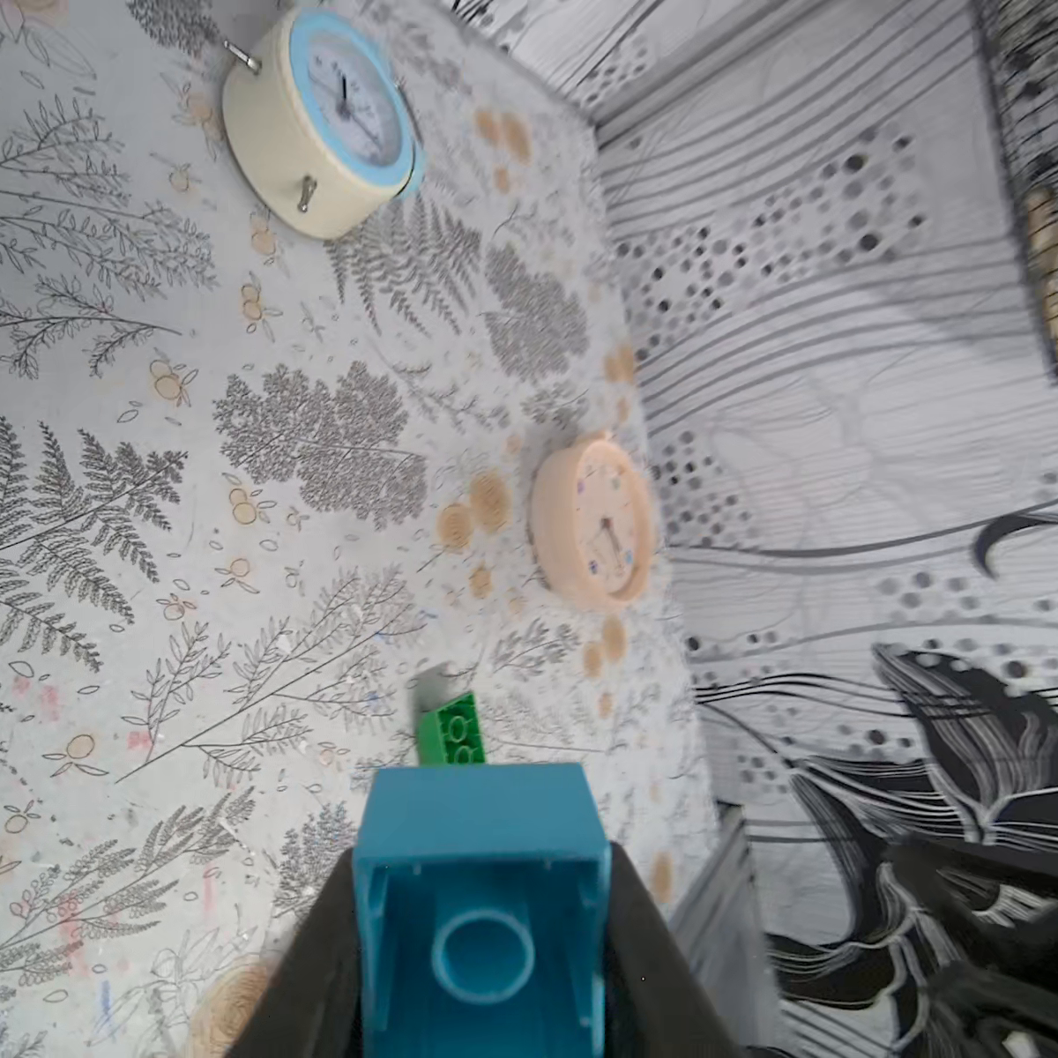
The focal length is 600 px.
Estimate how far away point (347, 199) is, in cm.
30.3
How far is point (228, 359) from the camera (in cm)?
28.4
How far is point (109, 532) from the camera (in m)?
0.237
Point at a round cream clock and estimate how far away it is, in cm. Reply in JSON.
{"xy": [319, 126], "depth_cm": 27.7}
